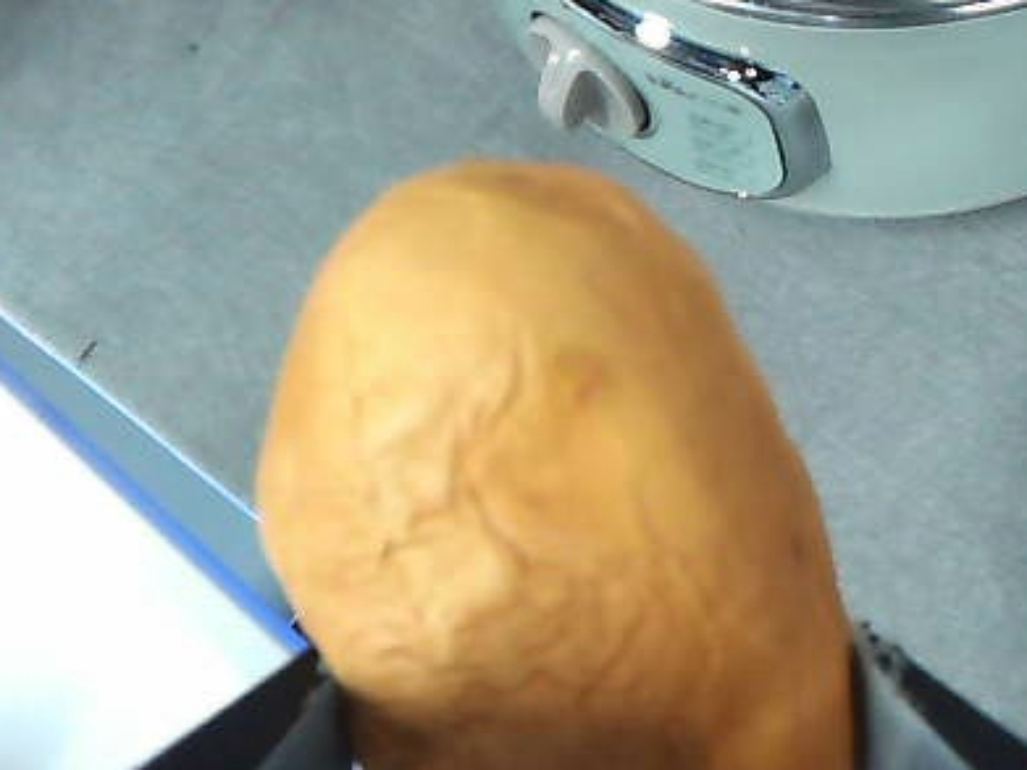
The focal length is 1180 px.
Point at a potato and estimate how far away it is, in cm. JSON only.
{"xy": [545, 542], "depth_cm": 10.3}
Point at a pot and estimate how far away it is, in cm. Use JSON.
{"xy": [849, 11], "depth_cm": 24.9}
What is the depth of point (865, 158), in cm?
30.5
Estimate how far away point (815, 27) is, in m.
0.251
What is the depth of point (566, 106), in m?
0.306
